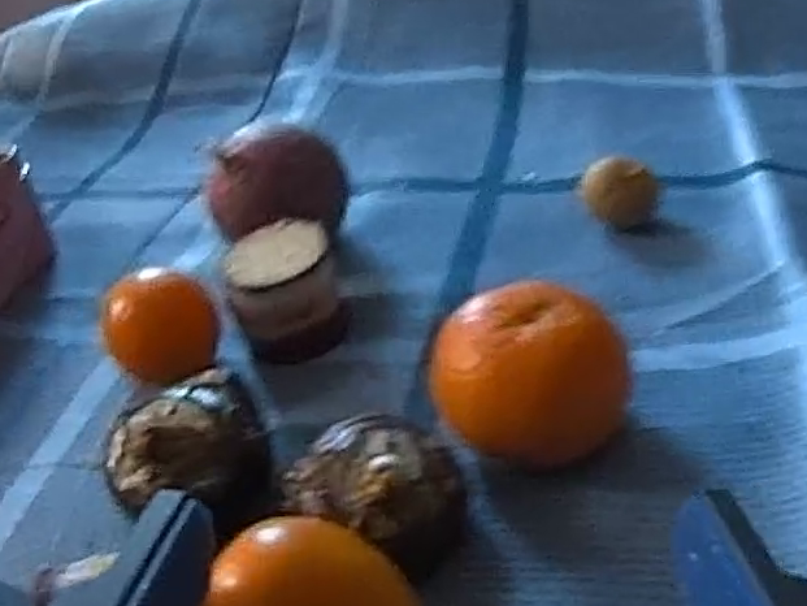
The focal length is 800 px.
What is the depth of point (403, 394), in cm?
21.4
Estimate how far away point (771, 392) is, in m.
0.189
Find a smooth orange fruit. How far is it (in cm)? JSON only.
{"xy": [530, 366], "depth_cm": 17.1}
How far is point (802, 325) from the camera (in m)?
0.202
